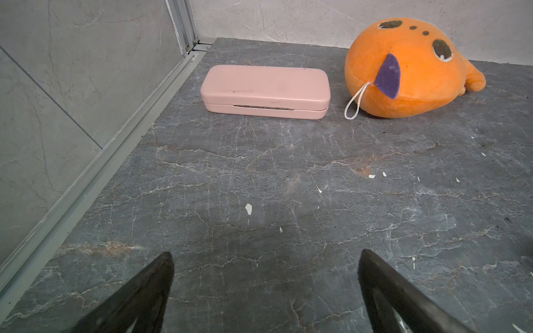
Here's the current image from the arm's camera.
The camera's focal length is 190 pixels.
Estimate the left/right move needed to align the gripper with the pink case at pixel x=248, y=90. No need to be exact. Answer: 0.02 meters to the left
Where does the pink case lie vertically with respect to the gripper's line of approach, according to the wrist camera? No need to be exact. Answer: 0.06 meters up
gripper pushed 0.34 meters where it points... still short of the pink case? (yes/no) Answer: no
